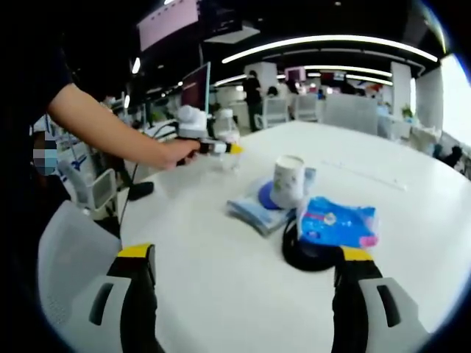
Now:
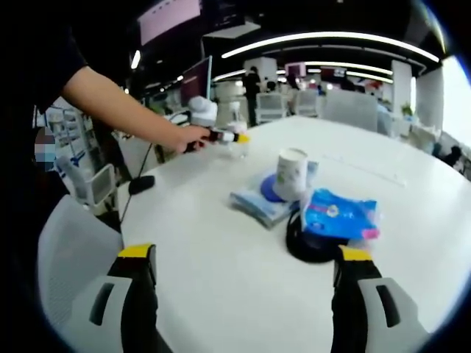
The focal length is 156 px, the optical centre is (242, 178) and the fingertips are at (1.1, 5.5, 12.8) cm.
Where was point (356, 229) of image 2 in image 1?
[354, 236]
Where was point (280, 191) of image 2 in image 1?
[277, 199]
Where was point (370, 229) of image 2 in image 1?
[368, 237]
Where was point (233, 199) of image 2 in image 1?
[230, 207]
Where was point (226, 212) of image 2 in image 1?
[223, 220]
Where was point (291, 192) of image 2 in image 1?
[288, 199]
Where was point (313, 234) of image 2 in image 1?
[310, 243]
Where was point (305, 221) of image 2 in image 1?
[301, 230]
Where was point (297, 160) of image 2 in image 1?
[293, 168]
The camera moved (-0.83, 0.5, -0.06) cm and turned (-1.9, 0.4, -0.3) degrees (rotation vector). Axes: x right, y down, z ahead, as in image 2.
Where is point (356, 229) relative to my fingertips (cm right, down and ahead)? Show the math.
Same point in image 1: (354, 236)
Lens distortion: too large to triangulate
Estimated depth: about 17.5 cm
Right of the camera: about 16.7 cm
Down from the camera: about 7.4 cm
From the fingertips = (right, down, depth) - fingertips = (16.7, 7.4, 17.5) - (1.1, 5.5, 12.8) = (15.6, 1.9, 4.7) cm
Between the fingers? no
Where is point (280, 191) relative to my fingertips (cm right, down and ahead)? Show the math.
Same point in image 1: (277, 199)
Lens distortion: small
With the camera's turn undone = (277, 199) rotated by (1.9, -0.4, 0.3) degrees = (276, 194)
Shift in x = 276 - 280 = -4 px, too small to triangulate
Estimated depth: about 28.6 cm
Right of the camera = (x - centre x) * depth / focal length = (280 - 242) * 28.6 / 156 = 7.0 cm
Down from the camera = (y - centre y) * depth / focal length = (191 - 178) * 28.6 / 156 = 2.4 cm
From the fingertips = (right, down, depth) - fingertips = (7.0, 2.4, 28.6) - (1.1, 5.5, 12.8) = (5.9, -3.1, 15.8) cm
Between the fingers? no
